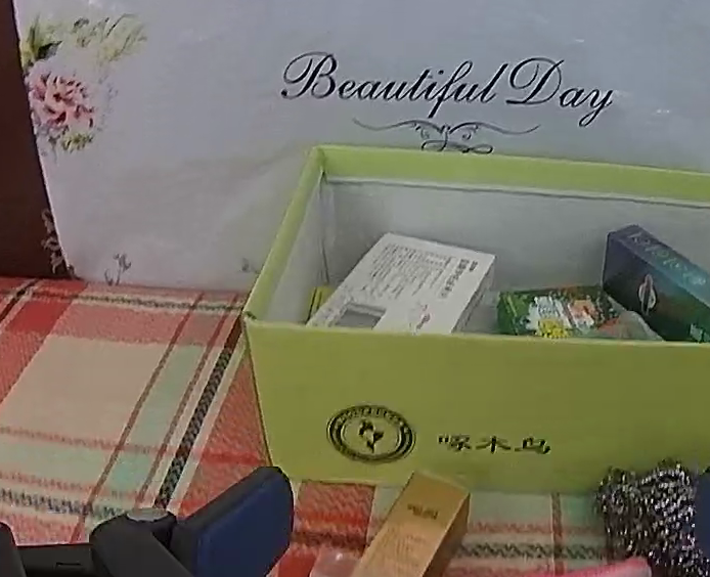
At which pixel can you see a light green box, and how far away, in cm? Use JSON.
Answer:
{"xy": [575, 388], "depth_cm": 28.1}

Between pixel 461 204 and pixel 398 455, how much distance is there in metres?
0.160

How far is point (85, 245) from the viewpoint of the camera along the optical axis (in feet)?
1.535

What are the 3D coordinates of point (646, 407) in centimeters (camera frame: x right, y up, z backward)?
(11.4, -4.8, -28.2)

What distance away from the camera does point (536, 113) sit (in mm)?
385

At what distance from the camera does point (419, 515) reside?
0.921 feet

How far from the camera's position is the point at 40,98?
0.410 meters

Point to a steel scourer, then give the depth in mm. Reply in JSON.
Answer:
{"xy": [647, 511], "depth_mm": 270}

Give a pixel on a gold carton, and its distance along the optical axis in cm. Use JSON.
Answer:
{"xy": [424, 526], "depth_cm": 27.6}

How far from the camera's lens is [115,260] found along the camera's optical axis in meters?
0.473

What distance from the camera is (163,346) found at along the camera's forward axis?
1.358 feet

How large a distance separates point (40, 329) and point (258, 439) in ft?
0.550

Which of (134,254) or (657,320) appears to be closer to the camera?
(657,320)

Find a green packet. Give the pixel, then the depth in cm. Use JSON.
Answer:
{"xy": [565, 311], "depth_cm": 39.7}

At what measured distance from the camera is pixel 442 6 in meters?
0.362

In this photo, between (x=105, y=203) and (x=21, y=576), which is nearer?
(x=21, y=576)

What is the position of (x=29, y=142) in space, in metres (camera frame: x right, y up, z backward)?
(-0.203, 0.087, -0.432)

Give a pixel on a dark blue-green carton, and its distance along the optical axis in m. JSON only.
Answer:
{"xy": [682, 285], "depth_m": 0.350}

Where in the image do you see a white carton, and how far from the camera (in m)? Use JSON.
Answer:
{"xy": [406, 282], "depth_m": 0.389}

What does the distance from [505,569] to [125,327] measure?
255 mm

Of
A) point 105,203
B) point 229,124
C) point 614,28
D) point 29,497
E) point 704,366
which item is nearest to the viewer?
point 704,366

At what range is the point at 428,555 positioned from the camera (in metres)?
0.265

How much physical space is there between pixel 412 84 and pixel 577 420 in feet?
0.640
